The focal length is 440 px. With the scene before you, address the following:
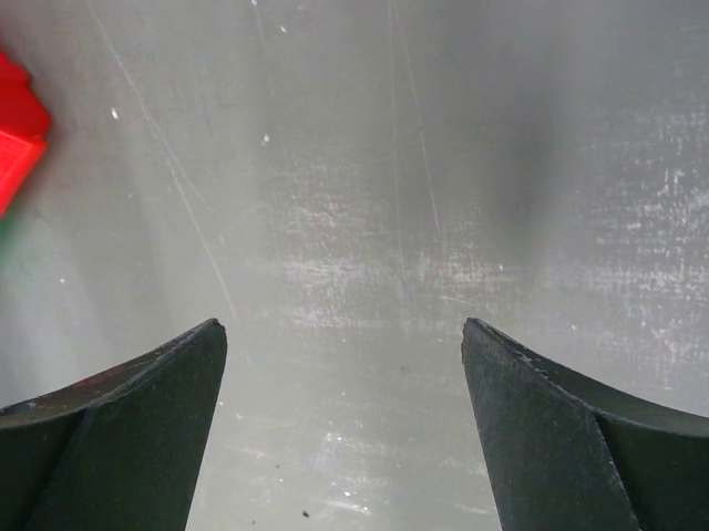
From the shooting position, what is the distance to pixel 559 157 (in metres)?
0.182

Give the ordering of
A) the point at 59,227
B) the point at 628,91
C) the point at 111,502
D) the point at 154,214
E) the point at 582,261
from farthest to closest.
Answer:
the point at 59,227, the point at 154,214, the point at 582,261, the point at 628,91, the point at 111,502

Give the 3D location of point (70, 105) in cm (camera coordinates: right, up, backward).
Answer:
(-18.9, 10.9, -28.5)

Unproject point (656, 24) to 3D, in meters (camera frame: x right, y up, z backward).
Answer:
(0.109, 0.089, -0.156)

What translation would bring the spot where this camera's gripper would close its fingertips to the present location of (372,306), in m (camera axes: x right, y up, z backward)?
(0.014, -0.001, -0.093)

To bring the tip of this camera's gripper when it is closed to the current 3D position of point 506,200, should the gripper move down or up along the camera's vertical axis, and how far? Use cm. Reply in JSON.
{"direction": "up", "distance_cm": 5.1}

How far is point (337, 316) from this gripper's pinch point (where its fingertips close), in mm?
106

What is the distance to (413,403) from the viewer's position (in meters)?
0.252

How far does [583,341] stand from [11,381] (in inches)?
20.92

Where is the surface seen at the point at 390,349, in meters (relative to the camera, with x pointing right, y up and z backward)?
(0.021, -0.045, -0.247)

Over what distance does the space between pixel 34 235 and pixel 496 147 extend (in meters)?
0.358

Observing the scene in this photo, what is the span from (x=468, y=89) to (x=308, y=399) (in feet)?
0.680

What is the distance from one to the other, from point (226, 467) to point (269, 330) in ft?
0.480

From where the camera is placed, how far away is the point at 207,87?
23.9cm

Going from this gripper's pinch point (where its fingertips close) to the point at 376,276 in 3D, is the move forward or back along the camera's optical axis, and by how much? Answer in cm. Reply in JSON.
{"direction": "forward", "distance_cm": 8.6}

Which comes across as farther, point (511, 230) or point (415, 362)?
point (415, 362)

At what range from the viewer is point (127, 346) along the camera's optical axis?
347 millimetres

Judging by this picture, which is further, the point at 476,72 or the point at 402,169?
the point at 402,169

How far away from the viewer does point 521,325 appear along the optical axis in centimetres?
21.2

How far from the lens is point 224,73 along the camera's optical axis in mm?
232

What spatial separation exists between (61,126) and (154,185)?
0.284ft

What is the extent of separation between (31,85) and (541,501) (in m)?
0.373

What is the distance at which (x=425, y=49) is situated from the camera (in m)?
0.189

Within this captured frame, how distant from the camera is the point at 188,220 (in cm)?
27.6

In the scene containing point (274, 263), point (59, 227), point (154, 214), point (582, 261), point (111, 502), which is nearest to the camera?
point (111, 502)

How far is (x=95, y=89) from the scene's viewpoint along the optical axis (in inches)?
10.69

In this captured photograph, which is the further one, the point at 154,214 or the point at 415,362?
the point at 154,214
